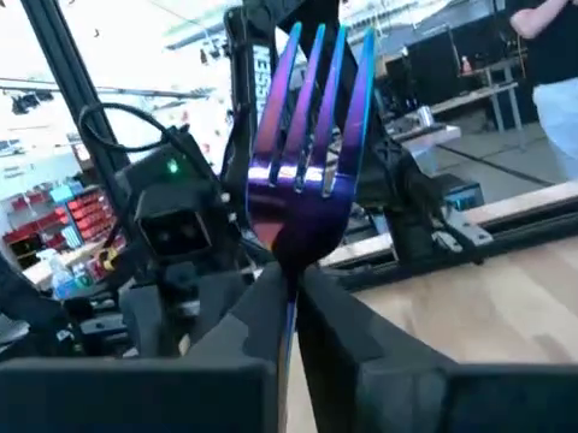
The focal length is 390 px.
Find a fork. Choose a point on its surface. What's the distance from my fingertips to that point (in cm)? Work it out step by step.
Where the fingertips would meet: pixel (293, 280), depth ≈ 10.9 cm
Fork: pixel (299, 211), depth ≈ 9.3 cm
Ahead = object depth − fingertip depth = 9.3 − 10.9 = -1.6 cm
Right of the fingertips ≈ 0.0 cm
Down from the fingertips ≈ -1.9 cm
Straight-line distance = √(ahead² + right² + down²) = √((-1.6)² + 0.0² + (-1.9)²) = 2.5 cm
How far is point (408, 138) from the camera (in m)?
1.95
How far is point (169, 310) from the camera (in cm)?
27.1
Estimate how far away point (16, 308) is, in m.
0.62
